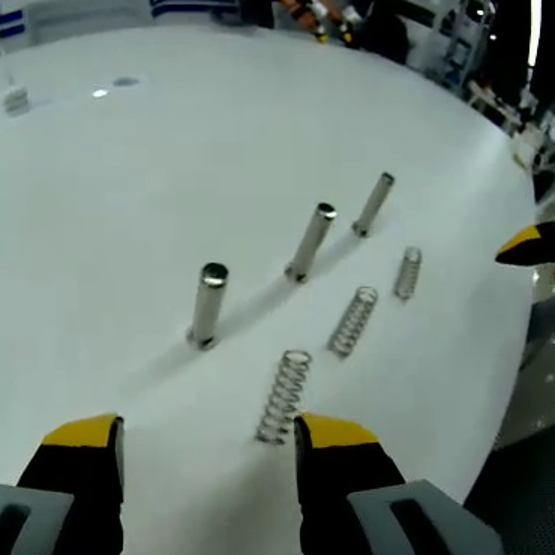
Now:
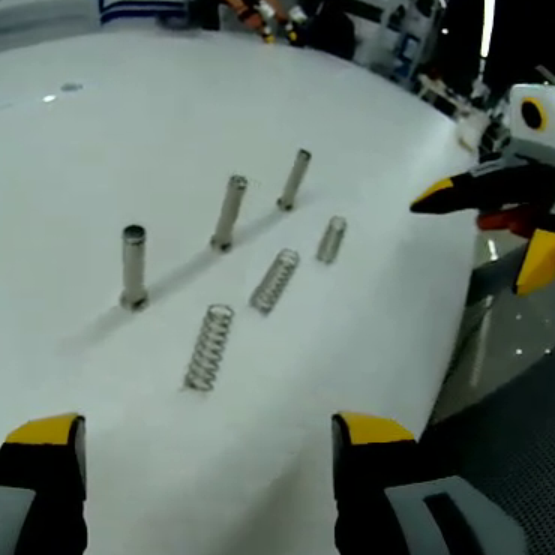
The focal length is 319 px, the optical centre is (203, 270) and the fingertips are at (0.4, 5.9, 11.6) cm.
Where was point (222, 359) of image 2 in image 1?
[296, 410]
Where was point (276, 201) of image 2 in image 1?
[351, 225]
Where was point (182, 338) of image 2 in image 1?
[253, 382]
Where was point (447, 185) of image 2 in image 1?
[534, 235]
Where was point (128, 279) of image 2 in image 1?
[199, 317]
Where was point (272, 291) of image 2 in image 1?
[350, 332]
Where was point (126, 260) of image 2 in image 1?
[200, 299]
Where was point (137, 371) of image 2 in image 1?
[203, 419]
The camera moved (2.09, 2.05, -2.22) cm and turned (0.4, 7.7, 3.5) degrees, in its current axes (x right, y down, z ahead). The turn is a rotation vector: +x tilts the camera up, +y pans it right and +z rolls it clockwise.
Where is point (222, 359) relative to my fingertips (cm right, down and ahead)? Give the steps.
In image 1: (296, 410)
Lens distortion: too large to triangulate
Depth ≈ 17.7 cm
Right of the camera ≈ 1.1 cm
Down from the camera ≈ 5.1 cm
Offset = (right, down, depth) - fingertips = (1.1, 5.1, 17.7) - (0.4, 5.9, 11.6) = (0.7, -0.8, 6.1) cm
Between the fingers? no
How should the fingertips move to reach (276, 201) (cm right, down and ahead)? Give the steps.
In image 1: (351, 225)
Lens distortion: too large to triangulate
Depth ≈ 28.2 cm
Right of the camera ≈ 6.8 cm
Down from the camera ≈ -6.3 cm
Offset = (right, down, depth) - fingertips = (6.8, -6.3, 28.2) - (0.4, 5.9, 11.6) = (6.4, -12.2, 16.6) cm
Between the fingers? no
